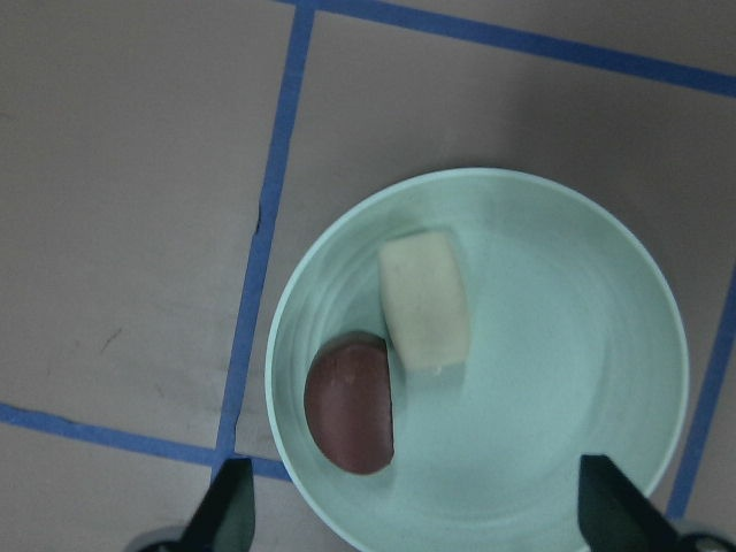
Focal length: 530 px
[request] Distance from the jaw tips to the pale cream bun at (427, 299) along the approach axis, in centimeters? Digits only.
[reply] 10.4
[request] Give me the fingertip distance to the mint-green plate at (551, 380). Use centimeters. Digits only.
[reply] 13.7
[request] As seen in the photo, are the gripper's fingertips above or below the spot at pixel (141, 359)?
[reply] below
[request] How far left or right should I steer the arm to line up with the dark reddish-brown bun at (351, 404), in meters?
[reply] left by 0.021
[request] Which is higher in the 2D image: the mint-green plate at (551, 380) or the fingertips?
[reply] the mint-green plate at (551, 380)
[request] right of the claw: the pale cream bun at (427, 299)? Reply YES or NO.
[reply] YES
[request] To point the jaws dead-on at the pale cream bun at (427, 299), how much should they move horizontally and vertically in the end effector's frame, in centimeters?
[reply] right by 1.5, then up by 3.6
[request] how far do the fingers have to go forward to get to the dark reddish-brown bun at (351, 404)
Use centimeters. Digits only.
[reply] 7.5
